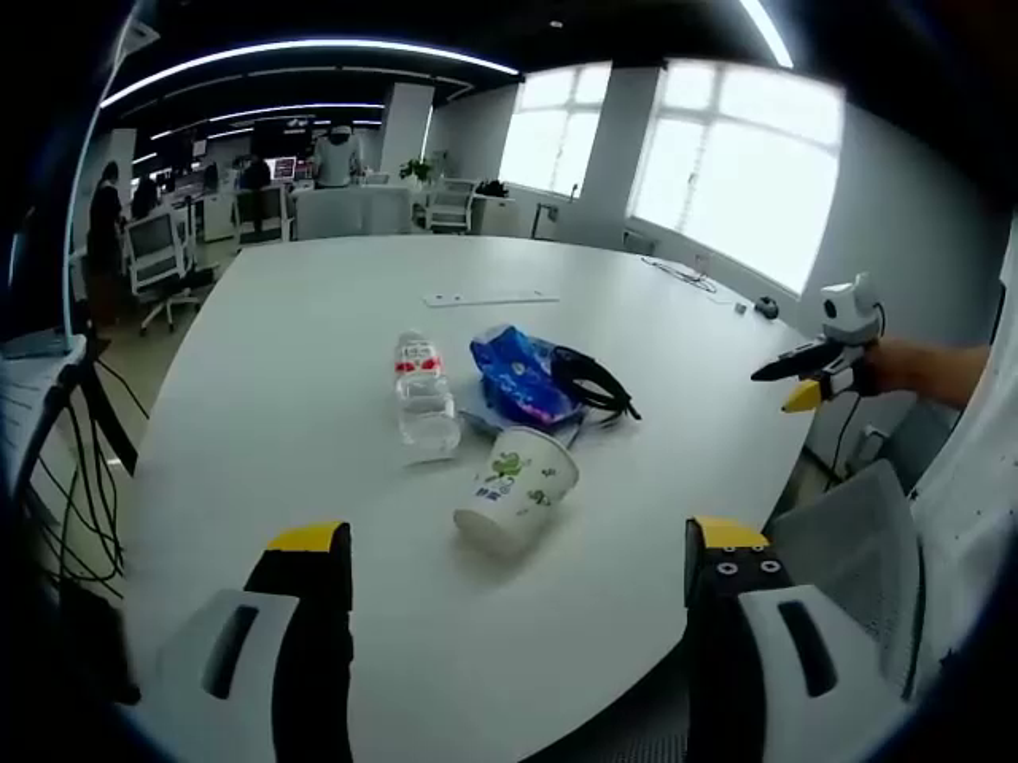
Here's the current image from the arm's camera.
### Robot gripper fingers open to 0.092 meters: is the white paper cup narrow enough to fit between them?
yes

### If the blue plastic packet were slid to the white paper cup, which way would it move in the image, down or up?
down

### If the white paper cup stays put, does the blue plastic packet need a nudge closer to the camera or farther from the camera to meet it?
closer

